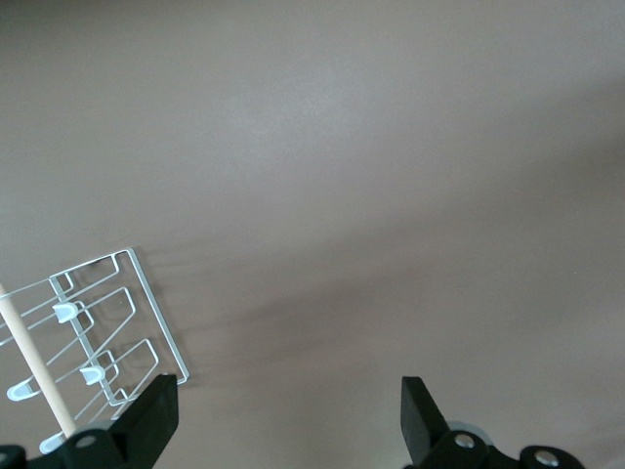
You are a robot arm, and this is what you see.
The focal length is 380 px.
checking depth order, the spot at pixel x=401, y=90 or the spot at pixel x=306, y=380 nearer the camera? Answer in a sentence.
Of the spot at pixel x=401, y=90 and the spot at pixel x=306, y=380, the shallower in depth is the spot at pixel x=401, y=90.
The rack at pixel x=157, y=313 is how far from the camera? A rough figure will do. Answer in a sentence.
Relative to the camera, the rack at pixel x=157, y=313 sits at a depth of 58 centimeters.
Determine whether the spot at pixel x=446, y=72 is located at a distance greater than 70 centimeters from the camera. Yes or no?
No
